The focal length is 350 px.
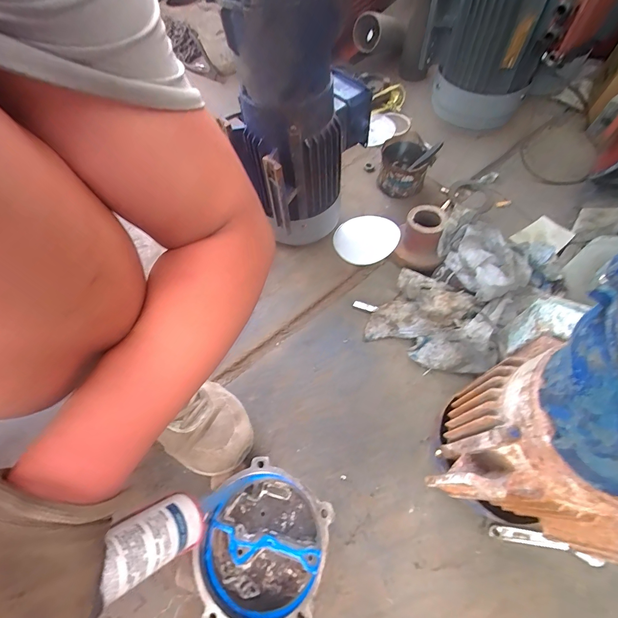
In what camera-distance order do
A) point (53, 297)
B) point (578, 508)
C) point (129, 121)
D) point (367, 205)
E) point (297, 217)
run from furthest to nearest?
point (367, 205)
point (297, 217)
point (578, 508)
point (129, 121)
point (53, 297)

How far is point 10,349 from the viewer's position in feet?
0.53

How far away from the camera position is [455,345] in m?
0.59

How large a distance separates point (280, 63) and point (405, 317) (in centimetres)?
42.1

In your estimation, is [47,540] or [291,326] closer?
[47,540]

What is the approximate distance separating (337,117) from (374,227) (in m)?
0.23

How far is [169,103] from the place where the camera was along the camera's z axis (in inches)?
8.10

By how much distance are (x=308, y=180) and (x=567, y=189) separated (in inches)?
22.40

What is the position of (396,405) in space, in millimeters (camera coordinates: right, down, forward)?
(143, 158, 565)

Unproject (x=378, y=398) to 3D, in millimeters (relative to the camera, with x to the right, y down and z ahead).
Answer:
(115, 148, 572)

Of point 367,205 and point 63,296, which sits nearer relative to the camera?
point 63,296

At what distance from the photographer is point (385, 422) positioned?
1.820 ft

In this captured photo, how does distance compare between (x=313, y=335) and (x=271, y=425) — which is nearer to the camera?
(x=271, y=425)

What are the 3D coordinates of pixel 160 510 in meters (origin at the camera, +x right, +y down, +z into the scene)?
(-0.133, 0.180, 0.309)

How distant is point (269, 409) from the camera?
56.3cm

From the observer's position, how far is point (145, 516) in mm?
298

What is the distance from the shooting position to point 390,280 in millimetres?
659

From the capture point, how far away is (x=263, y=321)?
2.075 ft

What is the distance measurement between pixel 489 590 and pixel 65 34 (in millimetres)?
661

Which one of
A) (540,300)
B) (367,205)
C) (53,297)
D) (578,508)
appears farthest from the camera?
(367,205)

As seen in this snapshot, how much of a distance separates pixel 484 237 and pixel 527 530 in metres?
0.43

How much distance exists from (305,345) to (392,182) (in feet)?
1.30

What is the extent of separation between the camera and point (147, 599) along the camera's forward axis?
45.5 centimetres
